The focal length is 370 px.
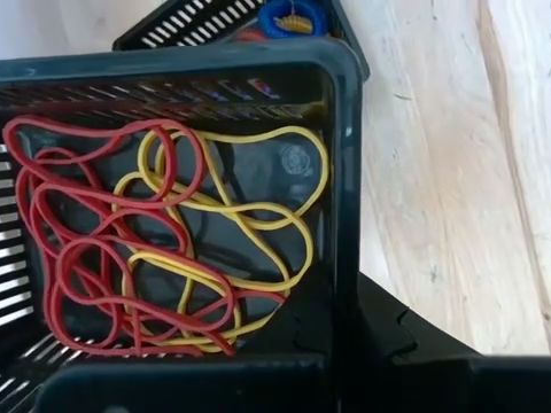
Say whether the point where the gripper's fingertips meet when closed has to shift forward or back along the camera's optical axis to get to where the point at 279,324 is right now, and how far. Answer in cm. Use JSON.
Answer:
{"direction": "back", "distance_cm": 4.0}

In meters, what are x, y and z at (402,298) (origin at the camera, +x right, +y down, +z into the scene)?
(0.101, 0.074, 0.290)

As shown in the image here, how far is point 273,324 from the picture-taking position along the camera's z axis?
0.225 ft

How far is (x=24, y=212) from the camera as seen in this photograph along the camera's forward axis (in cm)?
17.7

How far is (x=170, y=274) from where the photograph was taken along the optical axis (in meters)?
0.17

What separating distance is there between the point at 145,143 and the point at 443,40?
0.735 feet

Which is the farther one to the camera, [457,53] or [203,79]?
[457,53]

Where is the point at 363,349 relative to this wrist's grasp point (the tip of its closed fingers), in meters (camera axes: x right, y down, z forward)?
(0.001, 0.007, -0.040)

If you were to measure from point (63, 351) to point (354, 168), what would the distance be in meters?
0.18

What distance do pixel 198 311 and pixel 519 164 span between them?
0.772 ft

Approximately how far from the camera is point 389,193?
285 mm

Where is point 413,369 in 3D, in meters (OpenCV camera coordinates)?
(0.019, 0.023, 0.050)

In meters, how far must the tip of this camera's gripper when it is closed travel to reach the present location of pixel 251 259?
0.05

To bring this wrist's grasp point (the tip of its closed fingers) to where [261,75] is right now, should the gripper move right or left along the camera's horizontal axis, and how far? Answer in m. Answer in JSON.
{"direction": "left", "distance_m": 0.019}

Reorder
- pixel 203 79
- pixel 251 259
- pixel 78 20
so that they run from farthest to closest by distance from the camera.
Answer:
pixel 78 20 → pixel 251 259 → pixel 203 79

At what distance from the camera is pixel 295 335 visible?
0.209 ft

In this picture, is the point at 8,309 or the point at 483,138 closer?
the point at 8,309

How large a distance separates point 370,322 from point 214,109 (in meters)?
0.09

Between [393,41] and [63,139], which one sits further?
[393,41]

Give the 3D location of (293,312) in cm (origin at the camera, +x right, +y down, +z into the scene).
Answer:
(0.4, 2.1, 7.3)

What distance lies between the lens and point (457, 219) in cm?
26.9

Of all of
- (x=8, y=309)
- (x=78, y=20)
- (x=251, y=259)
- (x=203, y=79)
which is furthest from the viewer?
(x=78, y=20)

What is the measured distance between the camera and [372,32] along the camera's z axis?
27.7 centimetres

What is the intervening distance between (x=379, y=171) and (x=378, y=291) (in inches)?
8.53

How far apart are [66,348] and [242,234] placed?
0.362ft

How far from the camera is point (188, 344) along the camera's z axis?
16.0 cm

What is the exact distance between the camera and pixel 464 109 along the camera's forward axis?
0.26 m
